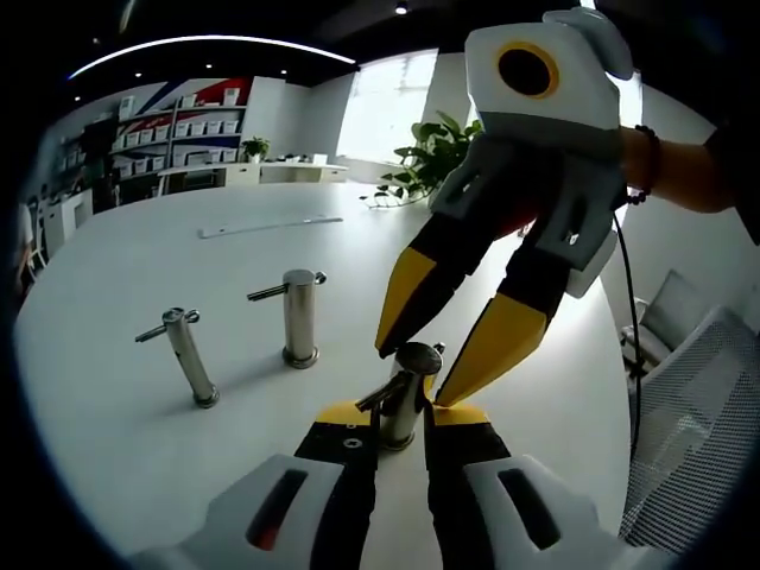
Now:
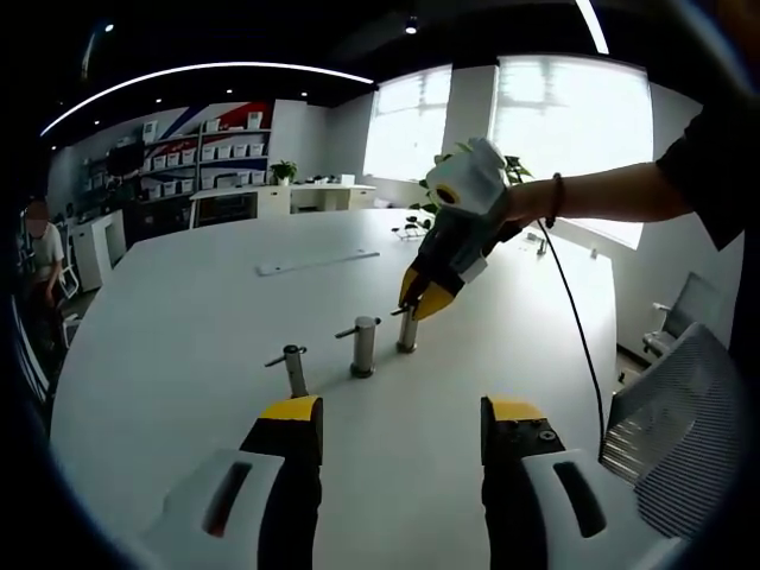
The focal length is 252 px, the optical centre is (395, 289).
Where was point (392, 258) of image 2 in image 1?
[357, 225]
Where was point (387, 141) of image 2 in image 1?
[363, 122]
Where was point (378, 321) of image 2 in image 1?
[321, 278]
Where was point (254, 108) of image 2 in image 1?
[232, 85]
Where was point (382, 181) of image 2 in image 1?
[355, 162]
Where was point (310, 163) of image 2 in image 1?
[283, 142]
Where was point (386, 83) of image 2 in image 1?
[368, 64]
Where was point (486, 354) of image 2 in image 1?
hidden
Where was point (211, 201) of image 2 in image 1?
[181, 178]
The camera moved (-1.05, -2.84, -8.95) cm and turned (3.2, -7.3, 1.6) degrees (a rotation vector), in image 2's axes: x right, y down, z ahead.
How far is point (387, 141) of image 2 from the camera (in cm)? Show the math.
Same point in image 1: (363, 122)
Lens distortion: too large to triangulate
Depth ≈ 368.3 cm
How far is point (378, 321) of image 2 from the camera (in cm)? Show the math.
Same point in image 1: (321, 278)
Lens distortion: small
With the camera's turn undone = (321, 278) rotated by (-3.2, 7.3, -1.6) degrees = (355, 294)
Disparity in y = 294 − 321 = -27 px
Pixels from centre = 294 − 289 = 5 px
Depth = (focal length × move down − pixels from centre × move ahead) ÷ disparity = (252 × (-2.84) − 5 × (-8.95)) ÷ (-27) = (-715.68 − (-44.75)) ÷ (-27) = -670.93 ÷ (-27) = 24.8 cm
